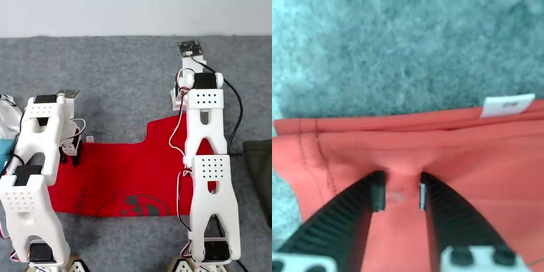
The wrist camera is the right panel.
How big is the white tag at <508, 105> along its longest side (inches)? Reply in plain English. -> 0.8 inches or so.
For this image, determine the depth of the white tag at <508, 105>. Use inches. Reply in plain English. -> Somewhere near 4.2 inches.
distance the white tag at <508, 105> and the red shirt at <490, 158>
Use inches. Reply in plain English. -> Roughly 1.0 inches.
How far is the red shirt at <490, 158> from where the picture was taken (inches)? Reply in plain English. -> I'd estimate 4.7 inches.
